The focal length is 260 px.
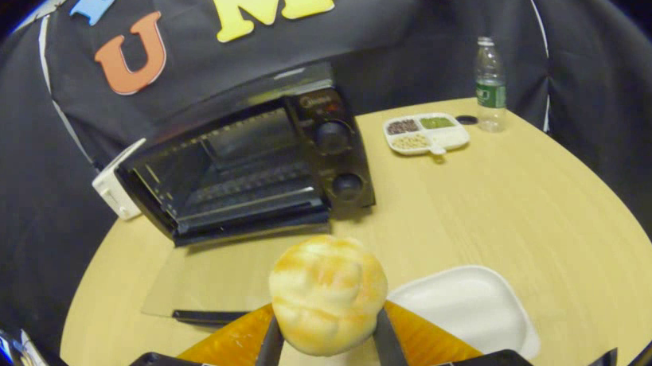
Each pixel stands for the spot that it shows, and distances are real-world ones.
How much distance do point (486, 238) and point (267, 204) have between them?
30.0cm

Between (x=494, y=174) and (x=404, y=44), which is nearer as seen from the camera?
(x=494, y=174)

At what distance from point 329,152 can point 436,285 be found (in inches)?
8.07

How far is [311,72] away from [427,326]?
374 millimetres

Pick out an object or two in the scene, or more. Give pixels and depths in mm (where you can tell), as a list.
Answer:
- divided snack tray [427, 134]: 457 mm
- water bottle [489, 85]
- white plate [469, 305]: 197 mm

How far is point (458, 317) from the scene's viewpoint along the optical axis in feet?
0.627

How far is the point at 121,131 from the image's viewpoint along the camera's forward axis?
701 mm

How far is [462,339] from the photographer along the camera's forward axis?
169 millimetres

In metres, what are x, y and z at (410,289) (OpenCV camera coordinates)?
(0.089, 0.124, 0.235)

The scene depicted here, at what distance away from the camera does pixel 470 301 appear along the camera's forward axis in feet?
0.657

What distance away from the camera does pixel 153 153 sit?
291 millimetres

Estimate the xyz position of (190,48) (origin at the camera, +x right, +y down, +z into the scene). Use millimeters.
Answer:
(-418, -492, 610)

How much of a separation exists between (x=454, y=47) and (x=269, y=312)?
871mm

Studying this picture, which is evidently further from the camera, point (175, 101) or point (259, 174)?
point (175, 101)

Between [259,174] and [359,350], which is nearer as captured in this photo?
[359,350]

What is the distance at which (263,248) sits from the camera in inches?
13.68

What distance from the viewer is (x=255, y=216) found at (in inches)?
14.07

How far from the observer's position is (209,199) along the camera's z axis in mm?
391
